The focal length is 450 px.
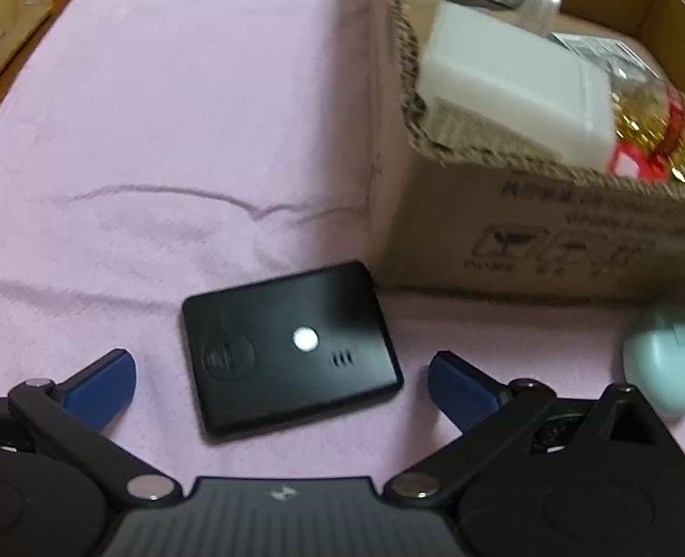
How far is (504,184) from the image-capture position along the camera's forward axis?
4.19 inches

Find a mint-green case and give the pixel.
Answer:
(669, 364)

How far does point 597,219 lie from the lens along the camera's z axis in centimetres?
11.8

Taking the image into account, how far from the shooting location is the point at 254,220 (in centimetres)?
17.4

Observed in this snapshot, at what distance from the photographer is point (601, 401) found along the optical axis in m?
0.088

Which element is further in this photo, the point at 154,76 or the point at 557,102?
the point at 154,76

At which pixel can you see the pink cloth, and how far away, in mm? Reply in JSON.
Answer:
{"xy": [168, 114], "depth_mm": 194}

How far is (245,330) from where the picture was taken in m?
0.147

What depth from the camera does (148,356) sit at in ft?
0.477

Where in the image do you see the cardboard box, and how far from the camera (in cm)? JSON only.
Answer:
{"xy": [560, 228], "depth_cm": 12.3}

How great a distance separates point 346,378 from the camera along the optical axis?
5.68 inches

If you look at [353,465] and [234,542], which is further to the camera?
[353,465]

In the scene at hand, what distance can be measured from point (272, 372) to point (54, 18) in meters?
0.289

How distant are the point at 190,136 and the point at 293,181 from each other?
5.4cm

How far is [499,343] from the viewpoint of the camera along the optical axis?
6.47 inches

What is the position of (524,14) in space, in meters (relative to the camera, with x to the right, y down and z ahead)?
(0.099, -0.131, 0.189)

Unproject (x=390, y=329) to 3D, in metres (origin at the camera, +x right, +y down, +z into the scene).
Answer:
(0.017, 0.018, 0.162)

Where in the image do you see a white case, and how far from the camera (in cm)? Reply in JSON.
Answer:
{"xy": [512, 89], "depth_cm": 14.8}

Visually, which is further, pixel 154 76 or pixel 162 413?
pixel 154 76

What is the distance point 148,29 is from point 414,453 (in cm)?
26.4

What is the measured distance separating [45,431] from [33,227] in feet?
0.425
